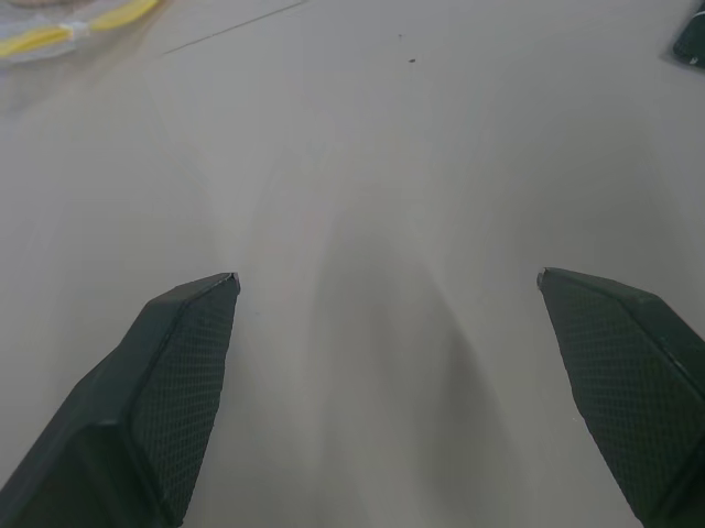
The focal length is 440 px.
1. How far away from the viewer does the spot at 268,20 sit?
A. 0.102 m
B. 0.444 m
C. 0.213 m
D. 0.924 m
C
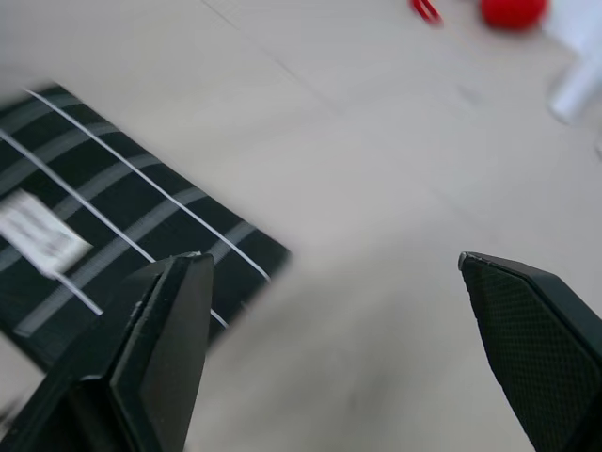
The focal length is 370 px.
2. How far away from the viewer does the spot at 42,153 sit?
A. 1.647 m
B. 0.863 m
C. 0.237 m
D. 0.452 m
C
